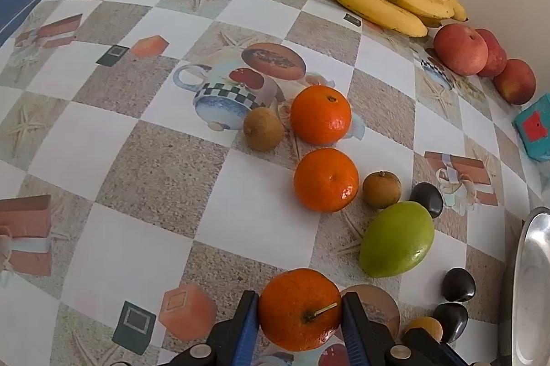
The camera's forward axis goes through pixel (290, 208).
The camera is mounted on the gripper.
1. Taking the camera as the origin, where is the green mango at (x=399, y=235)? Express it as x, y, z in cm along x right, y down, z forward.
(5.7, 0.6, 14.7)
2. Please state where the tangerine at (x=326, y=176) is relative to the camera as three numbers (x, y, z) in cm, using axes x right, y down, z forward.
(1.6, -2.5, 14.5)
